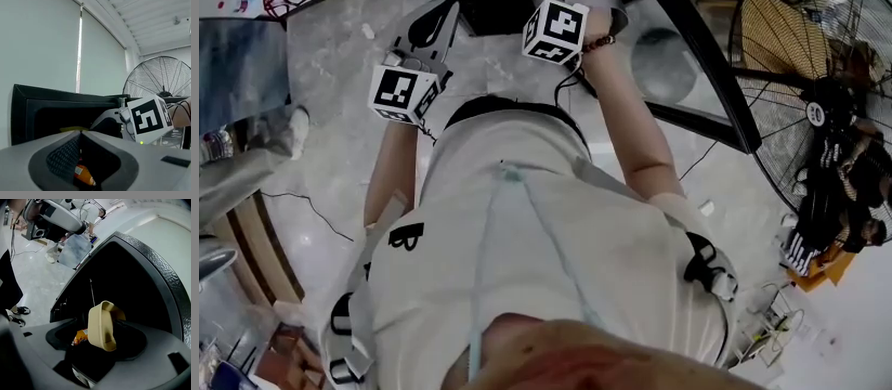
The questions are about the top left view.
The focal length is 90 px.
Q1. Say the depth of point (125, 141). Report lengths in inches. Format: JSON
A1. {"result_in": 3.2}

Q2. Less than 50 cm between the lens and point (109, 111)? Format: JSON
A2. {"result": true}

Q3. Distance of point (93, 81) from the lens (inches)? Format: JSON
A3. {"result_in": 49.3}

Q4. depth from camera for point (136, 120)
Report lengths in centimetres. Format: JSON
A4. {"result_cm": 17.8}

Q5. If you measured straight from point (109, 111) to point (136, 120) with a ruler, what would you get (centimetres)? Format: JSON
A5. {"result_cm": 8.8}

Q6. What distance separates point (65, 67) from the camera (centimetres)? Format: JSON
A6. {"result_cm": 88.7}

